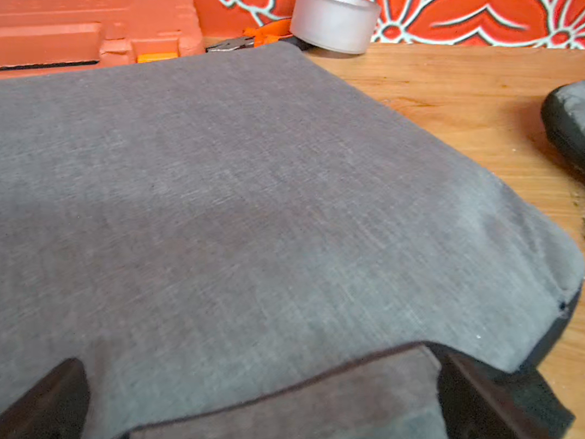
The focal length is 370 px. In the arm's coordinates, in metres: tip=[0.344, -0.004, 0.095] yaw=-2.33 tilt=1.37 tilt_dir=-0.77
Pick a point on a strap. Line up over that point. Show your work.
Strap: pixel (294, 418)
Going straight down, the gripper lands at: (255, 413)
Offset right in the image ≈ 0.011 m
Offset up in the image ≈ 0.000 m
Image right, in the arm's axes = (cos(yaw), sin(yaw)) = (cos(-2.33), sin(-2.33)) = (-0.688, -0.725)
Image up, in the arm's axes = (-sin(yaw), cos(yaw)) = (0.725, -0.688)
Move = offset right × image right + offset up × image up = 0.011 × (-0.688, -0.725) + 0.000 × (0.725, -0.688) = (-0.008, -0.008) m
Target = tip + move = (0.344, -0.004) + (-0.008, -0.008) = (0.336, -0.012) m
Distance to move = √((-0.008)² + (-0.008)²) = 0.011 m
Lined up to begin with (within 0.02 m)? 0.011 < 0.02, so yes
